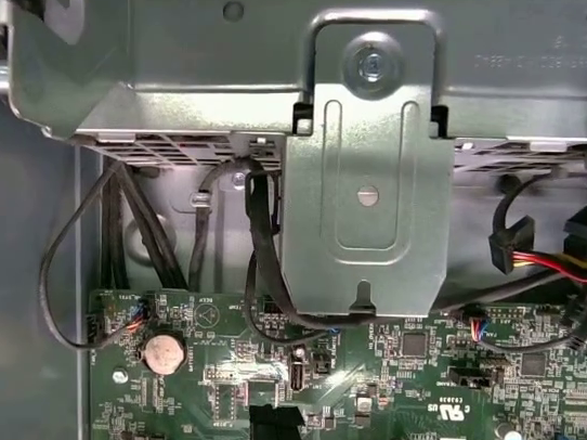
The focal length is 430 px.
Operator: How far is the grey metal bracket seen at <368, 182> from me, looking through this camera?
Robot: Looks like 4.9 inches.
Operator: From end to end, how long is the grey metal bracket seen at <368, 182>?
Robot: Somewhere around 3.2 inches.
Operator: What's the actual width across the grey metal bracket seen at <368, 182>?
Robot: I'd estimate 1.9 inches.
